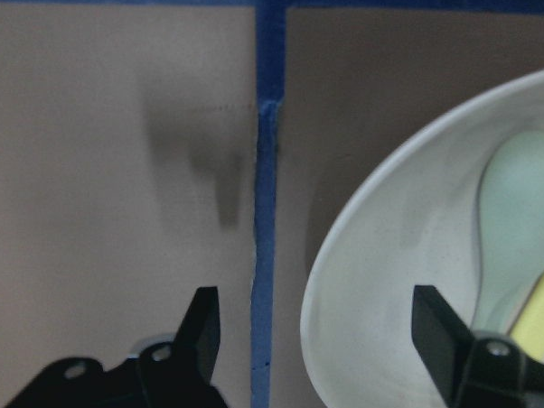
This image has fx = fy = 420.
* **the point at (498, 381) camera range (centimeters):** 9.0
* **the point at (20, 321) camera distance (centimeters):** 19.7
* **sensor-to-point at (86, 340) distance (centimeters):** 20.5
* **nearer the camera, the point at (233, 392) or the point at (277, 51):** point at (277, 51)
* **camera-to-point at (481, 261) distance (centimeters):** 17.5
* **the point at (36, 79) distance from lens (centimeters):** 14.7
